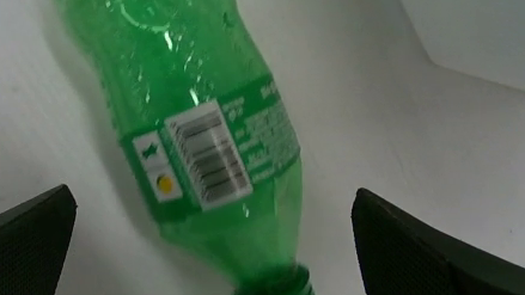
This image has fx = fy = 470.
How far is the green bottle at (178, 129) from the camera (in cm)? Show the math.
Real size ≈ 5.2 cm
Edges: (126, 154), (275, 86)
Apparent size = √((275 - 126)² + (154 - 86)²) = 164 px
Depth = focal length · real size / apparent size = 470 · 5.2 / 164 = 14.9 cm
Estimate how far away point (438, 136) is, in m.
0.211
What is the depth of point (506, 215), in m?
0.219
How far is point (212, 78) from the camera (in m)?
0.140
